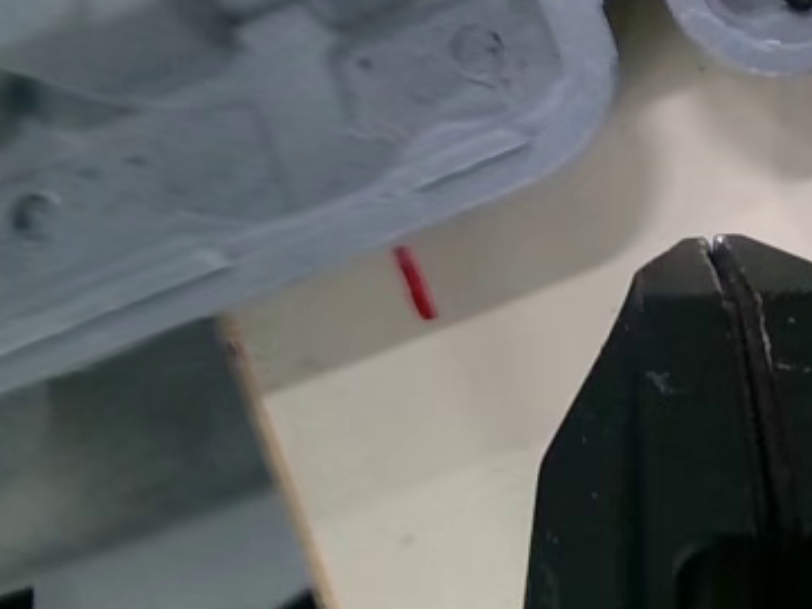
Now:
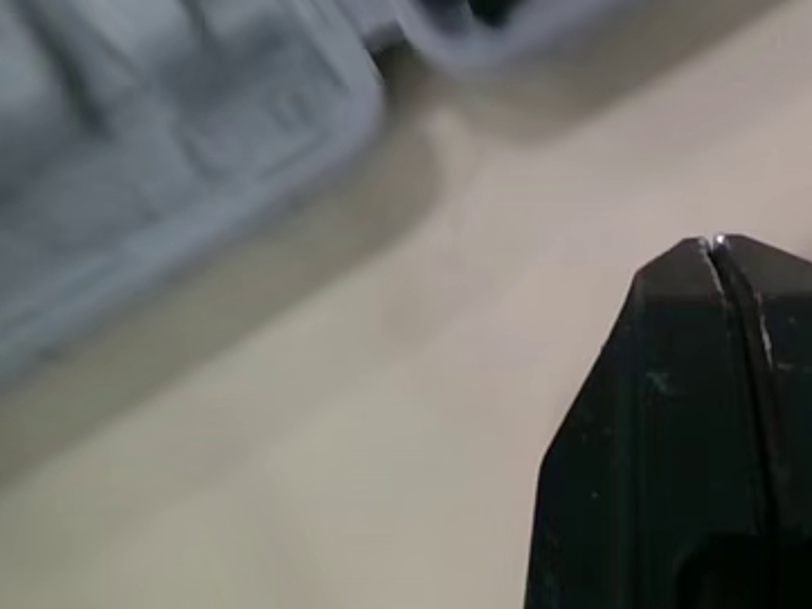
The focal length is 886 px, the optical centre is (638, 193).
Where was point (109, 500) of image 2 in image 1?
hidden
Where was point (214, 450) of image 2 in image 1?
hidden
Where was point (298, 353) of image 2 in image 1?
out of view
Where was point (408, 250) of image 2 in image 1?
out of view
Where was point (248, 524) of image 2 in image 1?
hidden
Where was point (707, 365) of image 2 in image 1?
on the gripper
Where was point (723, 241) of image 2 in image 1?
on the gripper
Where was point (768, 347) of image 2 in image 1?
on the gripper
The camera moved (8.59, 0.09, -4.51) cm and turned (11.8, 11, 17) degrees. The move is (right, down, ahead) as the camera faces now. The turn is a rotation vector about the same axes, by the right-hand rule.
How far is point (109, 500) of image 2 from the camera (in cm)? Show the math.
Same point in image 1: hidden, so can't triangulate
Depth by eye ~ 16.3 cm
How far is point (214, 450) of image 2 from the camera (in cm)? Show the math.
Same point in image 1: hidden, so can't triangulate
Depth by eye ~ 16.7 cm
